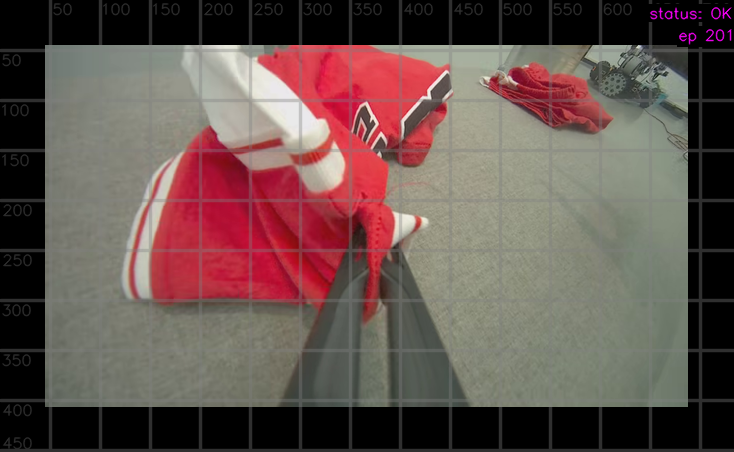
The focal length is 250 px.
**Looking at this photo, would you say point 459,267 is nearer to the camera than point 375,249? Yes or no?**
No

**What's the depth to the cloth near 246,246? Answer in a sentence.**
The camera sees the cloth near 246,246 at a depth of 11.7 cm.

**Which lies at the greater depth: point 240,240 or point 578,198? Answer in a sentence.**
In this photo, of point 240,240 and point 578,198, the more distant one is point 578,198.

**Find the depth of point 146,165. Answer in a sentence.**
From the viewpoint of this photo, point 146,165 is 14.6 cm away.

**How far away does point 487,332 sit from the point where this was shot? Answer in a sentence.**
Point 487,332 is at a depth of 13.2 cm.

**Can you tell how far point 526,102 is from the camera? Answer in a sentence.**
The camera sees point 526,102 at a depth of 34.4 cm.

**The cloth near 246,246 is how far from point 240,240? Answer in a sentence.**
The distance from point 240,240 to the cloth near 246,246 is 0.4 cm.

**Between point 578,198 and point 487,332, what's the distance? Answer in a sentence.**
The actual distance between point 578,198 and point 487,332 is close to 18.9 cm.

